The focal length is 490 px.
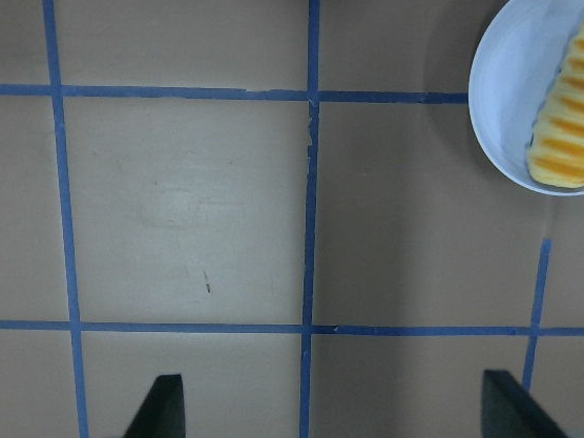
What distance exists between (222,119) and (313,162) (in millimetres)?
97

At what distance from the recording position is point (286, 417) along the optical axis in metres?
0.542

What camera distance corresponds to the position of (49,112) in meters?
0.456

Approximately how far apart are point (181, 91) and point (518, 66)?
317mm

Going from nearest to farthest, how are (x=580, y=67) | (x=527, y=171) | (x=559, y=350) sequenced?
(x=580, y=67) < (x=527, y=171) < (x=559, y=350)

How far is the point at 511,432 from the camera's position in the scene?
12.6 cm

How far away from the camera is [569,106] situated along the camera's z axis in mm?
431

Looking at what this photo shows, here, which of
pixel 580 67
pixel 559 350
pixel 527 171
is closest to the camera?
pixel 580 67

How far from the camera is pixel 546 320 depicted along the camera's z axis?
20.41 inches

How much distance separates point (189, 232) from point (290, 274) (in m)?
0.111

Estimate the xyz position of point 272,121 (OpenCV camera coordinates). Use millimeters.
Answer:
(-19, -93, 462)

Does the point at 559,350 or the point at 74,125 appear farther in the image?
the point at 559,350

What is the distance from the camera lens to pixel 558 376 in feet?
1.756

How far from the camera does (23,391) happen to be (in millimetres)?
529

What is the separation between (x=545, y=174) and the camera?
449 mm

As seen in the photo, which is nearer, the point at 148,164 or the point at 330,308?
the point at 148,164

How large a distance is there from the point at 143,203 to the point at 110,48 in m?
0.147

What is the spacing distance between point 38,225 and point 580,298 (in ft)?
1.840

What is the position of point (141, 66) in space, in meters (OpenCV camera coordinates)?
(-0.139, -0.141, 0.448)

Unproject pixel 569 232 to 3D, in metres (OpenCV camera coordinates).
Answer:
(0.283, 0.014, 0.496)

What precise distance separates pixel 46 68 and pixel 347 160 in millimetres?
293

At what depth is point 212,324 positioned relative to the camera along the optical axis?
514mm

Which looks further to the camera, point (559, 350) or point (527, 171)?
point (559, 350)
